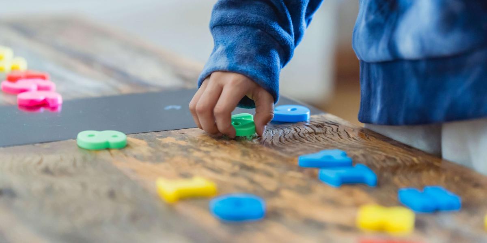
foreground pick, the pale yellow plastic piece at <184, 188> vs the blue sweatshirt cuff at <246, 57>	The pale yellow plastic piece.
the colorful plastic letter at <429, 199> camera range	71.4 centimetres.
the blue plastic number at <238, 207> depth value	69.1 centimetres.
Euclidean distance the pale yellow plastic piece at <184, 188> to the blue plastic number at <238, 207>	5.5 centimetres.
pixel <472, 10> distance from viewpoint	77.5 centimetres.
pixel <225, 111> depth value	86.6 centimetres.
